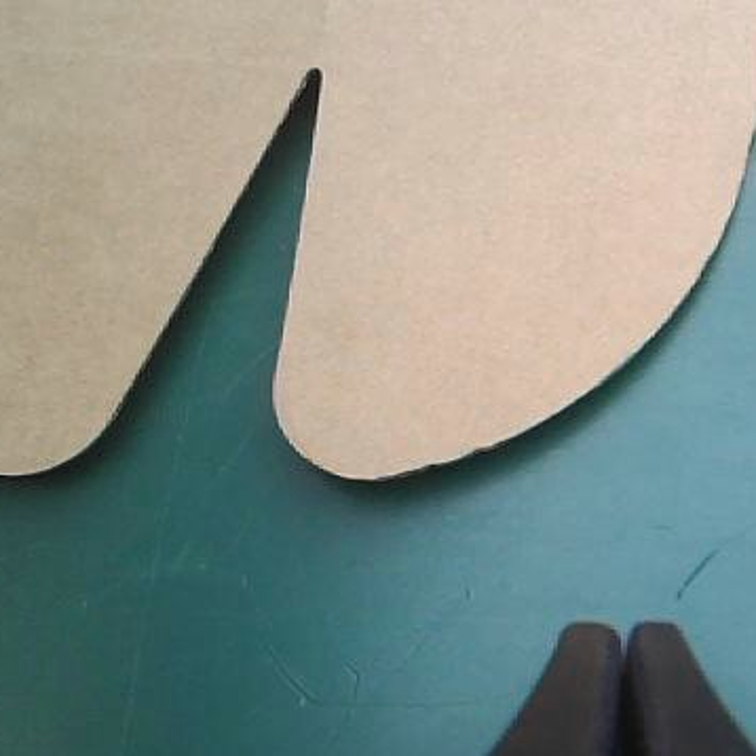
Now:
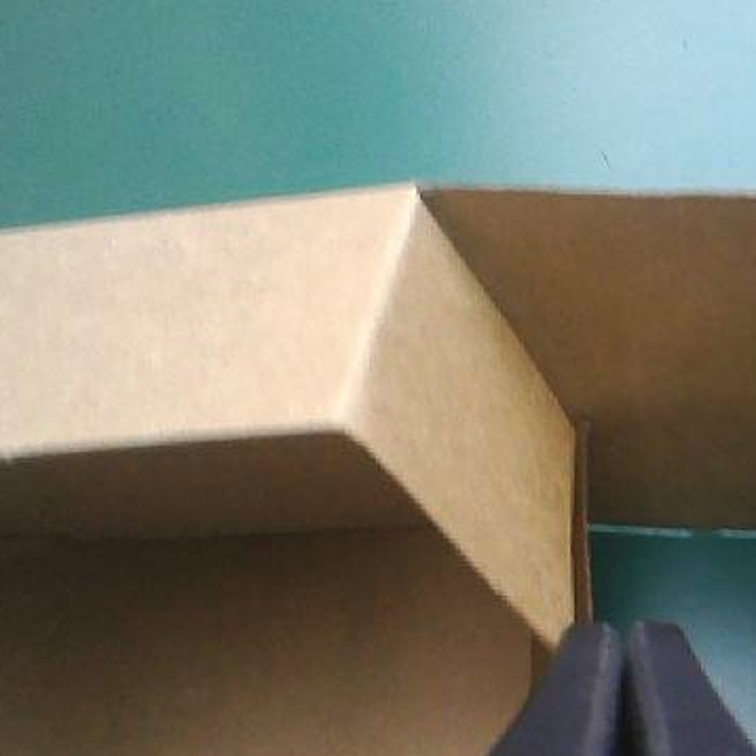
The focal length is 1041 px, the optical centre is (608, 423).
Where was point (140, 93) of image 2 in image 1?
out of view
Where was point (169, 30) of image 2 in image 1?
out of view
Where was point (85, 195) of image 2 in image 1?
out of view
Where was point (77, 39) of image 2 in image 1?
out of view
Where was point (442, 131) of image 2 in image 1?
out of view
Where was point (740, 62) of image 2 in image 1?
out of view
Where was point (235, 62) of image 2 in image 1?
out of view
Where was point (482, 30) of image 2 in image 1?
out of view
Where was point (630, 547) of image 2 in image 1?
out of view
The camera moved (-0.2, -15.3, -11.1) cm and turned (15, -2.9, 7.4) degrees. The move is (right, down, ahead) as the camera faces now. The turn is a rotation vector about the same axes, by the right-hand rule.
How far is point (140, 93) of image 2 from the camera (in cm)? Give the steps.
Match in image 1: out of view, so can't triangulate
Estimated depth ~ 59.2 cm
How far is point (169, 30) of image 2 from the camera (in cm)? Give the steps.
Match in image 1: out of view, so can't triangulate
Estimated depth ~ 61.9 cm
